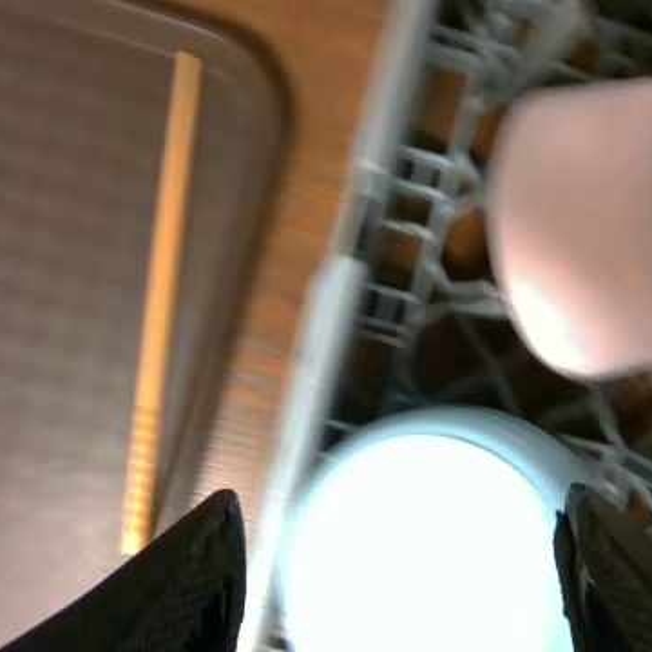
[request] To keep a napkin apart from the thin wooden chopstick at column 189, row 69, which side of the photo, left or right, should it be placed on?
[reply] right
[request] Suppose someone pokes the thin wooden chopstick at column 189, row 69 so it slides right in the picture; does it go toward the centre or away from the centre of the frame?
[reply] toward the centre
